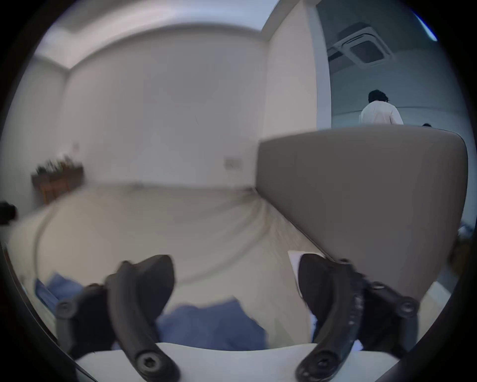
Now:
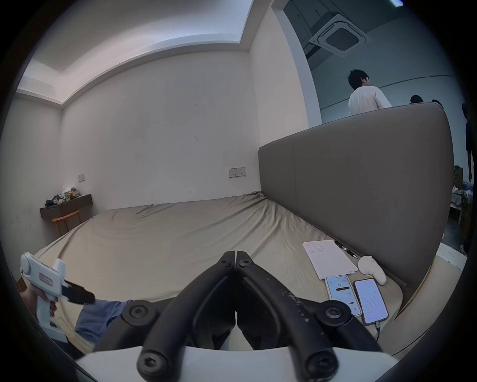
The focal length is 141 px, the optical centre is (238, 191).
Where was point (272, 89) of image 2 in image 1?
[285, 85]
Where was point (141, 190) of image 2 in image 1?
[134, 168]
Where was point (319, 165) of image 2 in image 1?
[322, 172]
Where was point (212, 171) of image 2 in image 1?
[208, 159]
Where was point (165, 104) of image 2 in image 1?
[171, 83]
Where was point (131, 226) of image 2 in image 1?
[116, 205]
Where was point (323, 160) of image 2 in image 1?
[326, 168]
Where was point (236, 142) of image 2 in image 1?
[237, 133]
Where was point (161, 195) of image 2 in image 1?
[152, 175]
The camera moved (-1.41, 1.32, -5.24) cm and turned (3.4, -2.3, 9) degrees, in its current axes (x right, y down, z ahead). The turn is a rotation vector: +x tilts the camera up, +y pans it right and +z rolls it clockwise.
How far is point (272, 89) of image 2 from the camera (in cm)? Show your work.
Same point in image 1: (285, 85)
Lens distortion: too large to triangulate
Estimated depth ≈ 96.3 cm
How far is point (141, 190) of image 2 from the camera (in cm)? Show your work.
Same point in image 1: (134, 168)
Lens distortion: too large to triangulate
Estimated depth ≈ 133.8 cm
